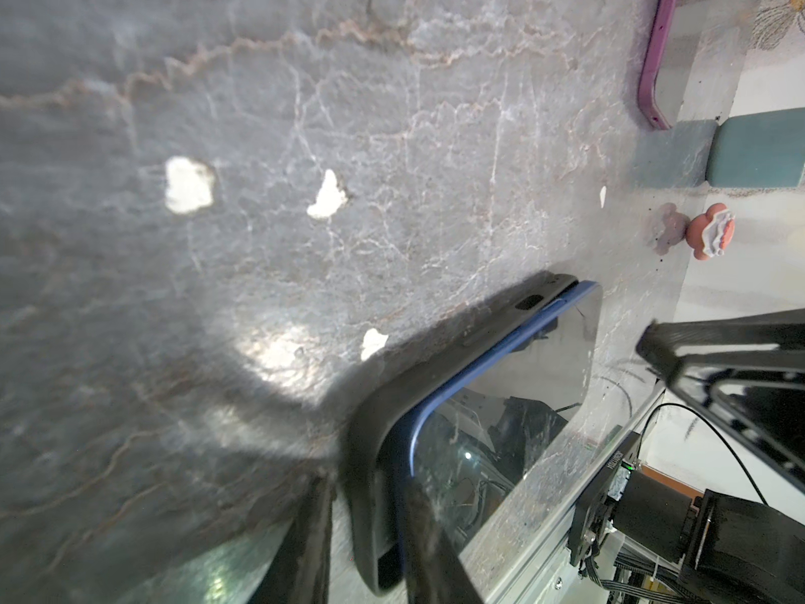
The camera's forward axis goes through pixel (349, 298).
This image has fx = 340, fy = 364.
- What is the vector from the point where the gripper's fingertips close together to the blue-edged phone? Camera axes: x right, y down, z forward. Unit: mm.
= 37, -6, 19
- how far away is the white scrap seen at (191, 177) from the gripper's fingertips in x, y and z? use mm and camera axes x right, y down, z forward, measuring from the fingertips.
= -29, -71, -35
